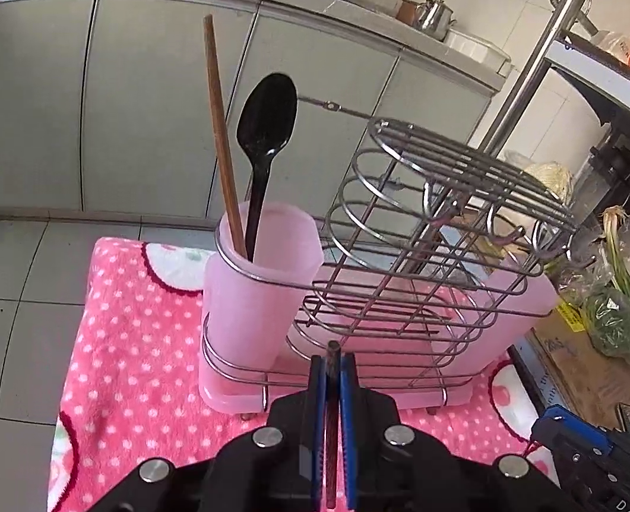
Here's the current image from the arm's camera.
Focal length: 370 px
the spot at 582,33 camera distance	18 inches.
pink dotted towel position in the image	141,382
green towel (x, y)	Not in view.
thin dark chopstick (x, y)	332,364
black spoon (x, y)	266,133
